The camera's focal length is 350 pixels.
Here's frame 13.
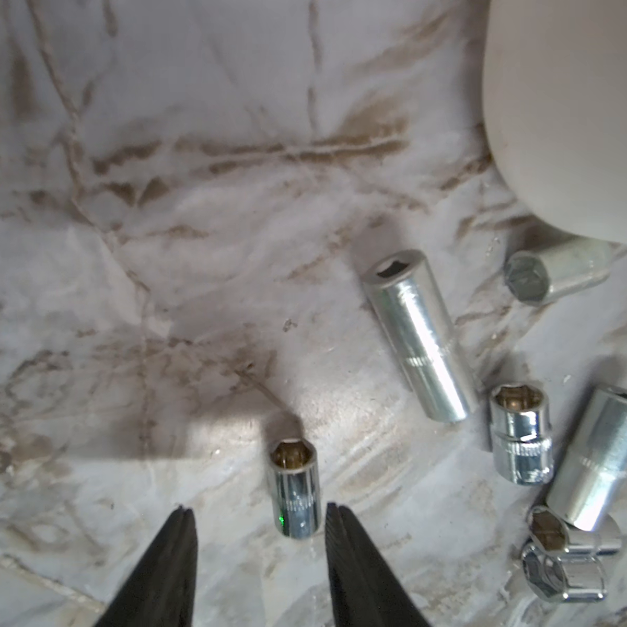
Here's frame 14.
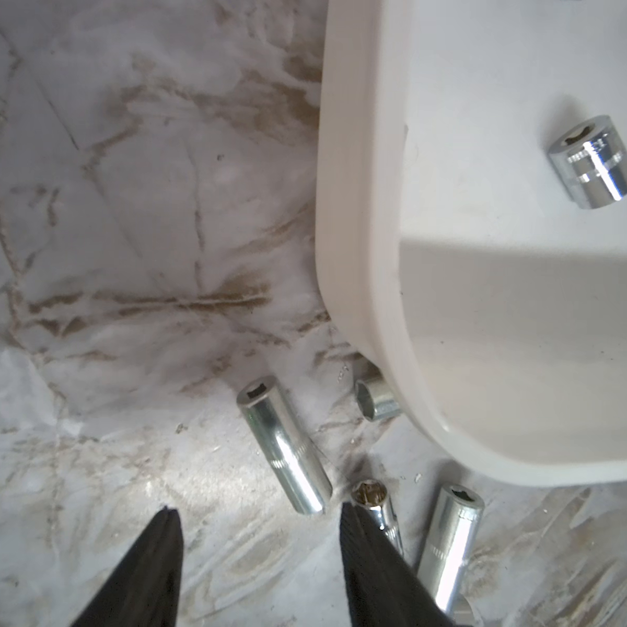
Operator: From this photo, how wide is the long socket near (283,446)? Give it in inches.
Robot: Roughly 0.7 inches.
